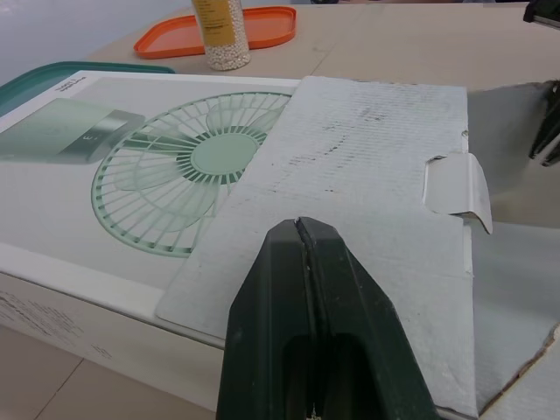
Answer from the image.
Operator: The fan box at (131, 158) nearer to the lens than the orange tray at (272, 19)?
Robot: yes
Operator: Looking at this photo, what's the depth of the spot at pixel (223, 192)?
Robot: The spot at pixel (223, 192) sits about 13.3 cm away.
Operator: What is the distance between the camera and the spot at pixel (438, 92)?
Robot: 16.2 cm or so.
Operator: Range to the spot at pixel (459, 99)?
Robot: The depth is 15.6 cm.
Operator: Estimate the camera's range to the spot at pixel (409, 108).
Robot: That's 15.6 cm.
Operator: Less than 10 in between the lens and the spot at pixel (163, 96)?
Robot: yes
